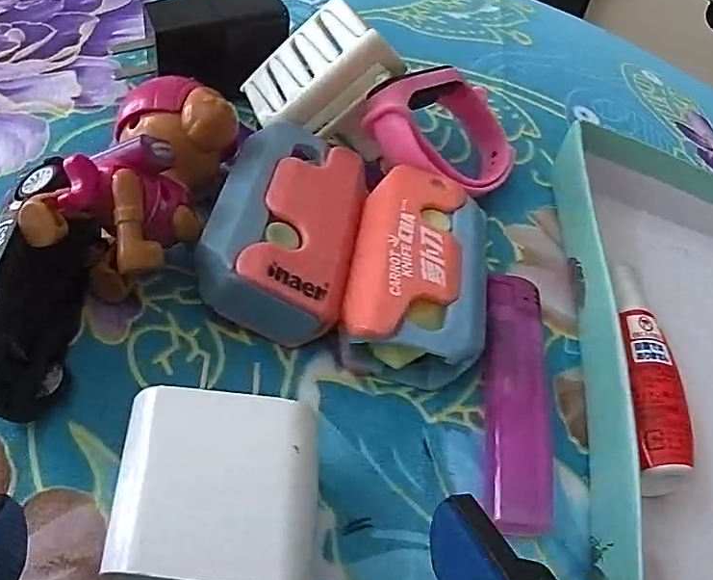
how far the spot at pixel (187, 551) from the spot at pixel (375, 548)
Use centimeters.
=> 5.0 centimeters.
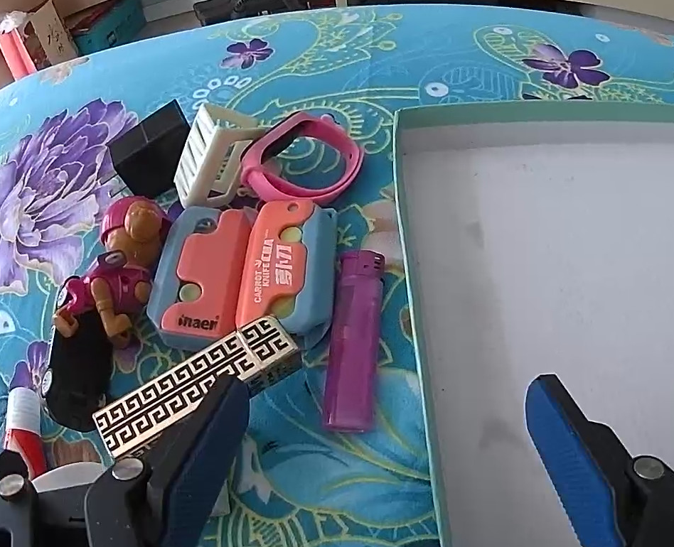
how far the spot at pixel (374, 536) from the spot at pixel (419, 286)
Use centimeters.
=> 10.8 centimeters.
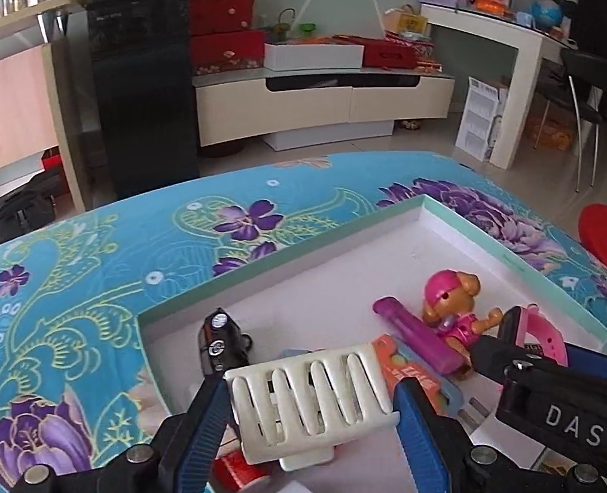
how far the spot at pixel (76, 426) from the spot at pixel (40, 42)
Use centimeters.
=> 150.4 centimeters.
